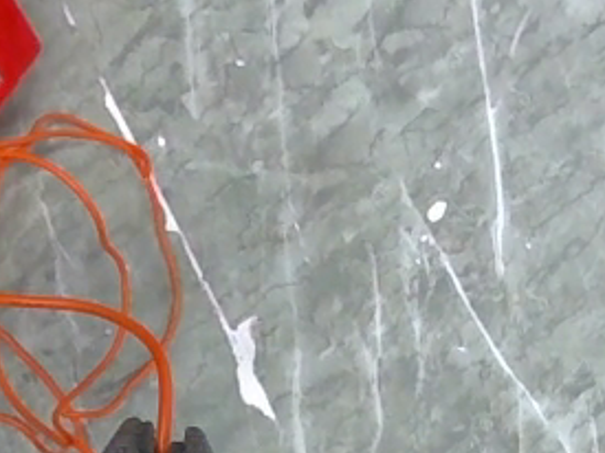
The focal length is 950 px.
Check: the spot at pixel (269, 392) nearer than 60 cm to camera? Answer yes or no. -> yes
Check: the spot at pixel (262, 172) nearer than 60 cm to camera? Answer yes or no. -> yes
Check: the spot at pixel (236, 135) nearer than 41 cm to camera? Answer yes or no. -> yes
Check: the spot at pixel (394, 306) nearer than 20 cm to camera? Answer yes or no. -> no
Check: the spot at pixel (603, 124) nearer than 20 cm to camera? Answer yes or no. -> no
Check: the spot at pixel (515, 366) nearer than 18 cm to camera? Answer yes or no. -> no
